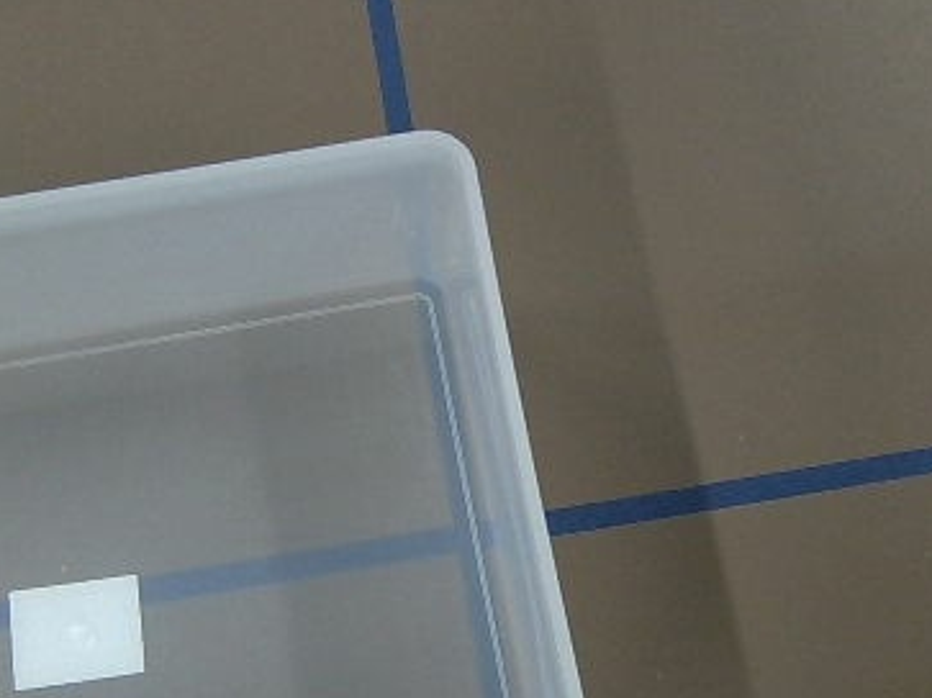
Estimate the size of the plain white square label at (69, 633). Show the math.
Real span ≈ 4.4 cm
Endpoints: (13, 640), (140, 625)
Span in the image = √((140 − 13)² + (640 − 625)²) = 128 px
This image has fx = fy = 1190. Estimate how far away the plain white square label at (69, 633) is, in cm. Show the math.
Depth = focal length × real span / span in the image = 1190 × 4.4 / 128 = 40.9 cm
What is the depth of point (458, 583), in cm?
43.1
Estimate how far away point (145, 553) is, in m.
0.427
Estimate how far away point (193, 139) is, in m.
0.462
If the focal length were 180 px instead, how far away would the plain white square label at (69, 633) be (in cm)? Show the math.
Depth = focal length × real span / span in the image = 180 × 4.4 / 128 = 6.2 cm
